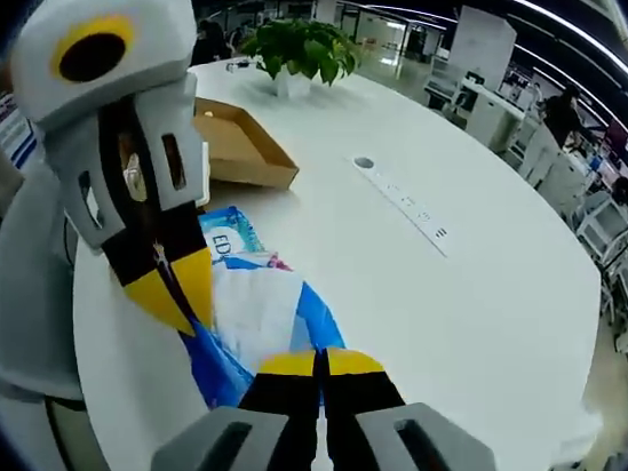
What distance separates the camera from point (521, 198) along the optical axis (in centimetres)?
48.6

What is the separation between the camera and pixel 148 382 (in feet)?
0.616

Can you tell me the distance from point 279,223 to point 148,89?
0.283 m

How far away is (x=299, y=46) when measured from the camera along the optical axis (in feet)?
1.762

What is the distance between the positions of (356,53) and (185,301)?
840 millimetres

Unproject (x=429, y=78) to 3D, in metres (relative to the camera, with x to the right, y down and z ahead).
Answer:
(1.492, -2.089, 2.405)

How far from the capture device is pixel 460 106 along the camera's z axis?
2459 millimetres

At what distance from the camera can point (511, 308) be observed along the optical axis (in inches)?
10.90

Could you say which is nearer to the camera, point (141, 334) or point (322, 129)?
point (141, 334)

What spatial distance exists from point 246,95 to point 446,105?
119.91 inches

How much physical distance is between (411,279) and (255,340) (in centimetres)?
24.8

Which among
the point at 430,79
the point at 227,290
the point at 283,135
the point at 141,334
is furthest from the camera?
the point at 430,79

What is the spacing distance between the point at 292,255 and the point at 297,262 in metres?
0.013

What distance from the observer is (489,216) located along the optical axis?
411 millimetres

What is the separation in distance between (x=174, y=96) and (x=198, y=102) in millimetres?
473

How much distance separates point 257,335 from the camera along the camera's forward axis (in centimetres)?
11.9

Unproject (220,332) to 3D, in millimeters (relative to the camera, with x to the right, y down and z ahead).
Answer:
(-53, 54, 121)

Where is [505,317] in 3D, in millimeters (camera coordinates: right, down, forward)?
(292, 123, 267)

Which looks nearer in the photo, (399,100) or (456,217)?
(456,217)

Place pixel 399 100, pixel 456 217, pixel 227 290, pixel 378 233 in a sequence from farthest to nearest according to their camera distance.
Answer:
pixel 399 100, pixel 456 217, pixel 378 233, pixel 227 290

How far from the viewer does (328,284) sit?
29.3cm

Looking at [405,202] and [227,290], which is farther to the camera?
[405,202]

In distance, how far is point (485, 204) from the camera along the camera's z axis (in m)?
0.438
